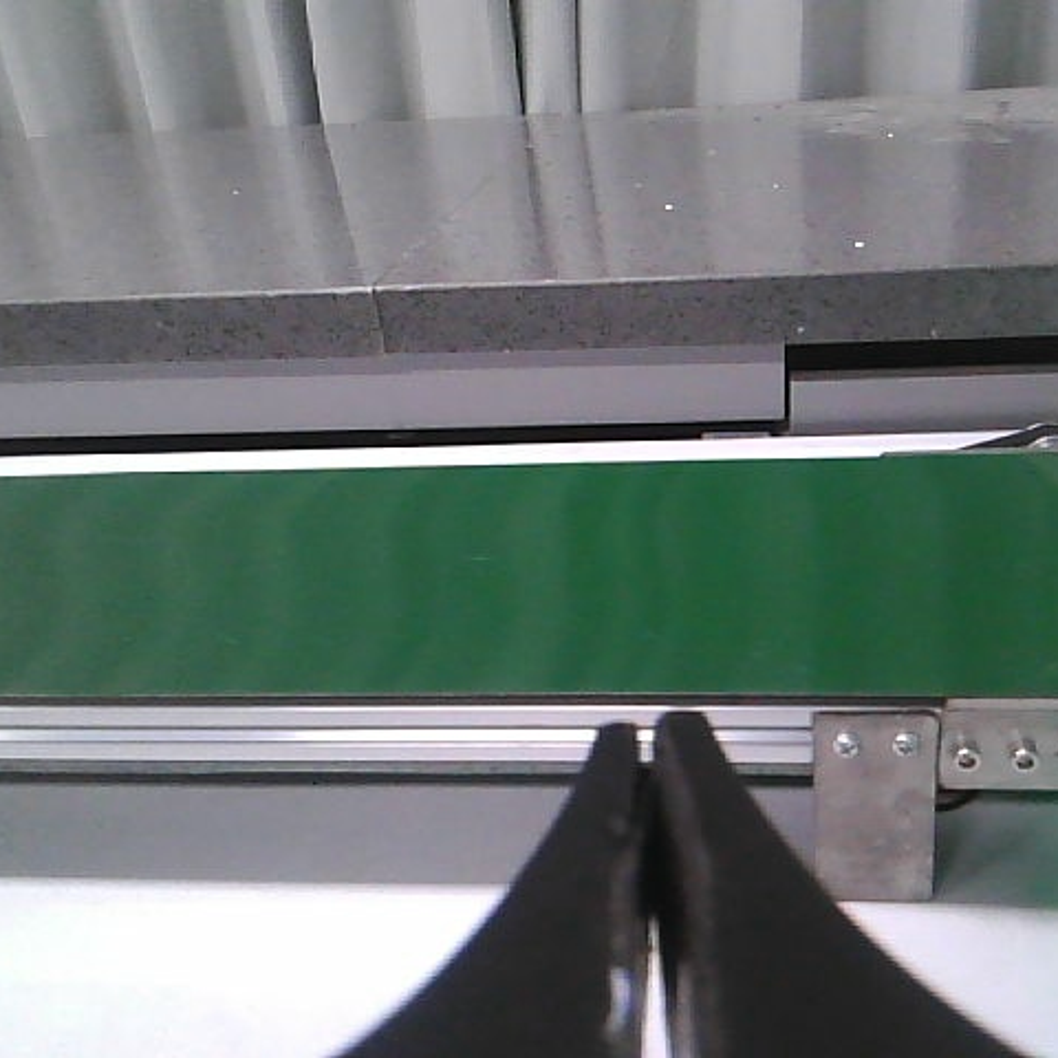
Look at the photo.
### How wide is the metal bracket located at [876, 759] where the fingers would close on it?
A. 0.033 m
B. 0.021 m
A.

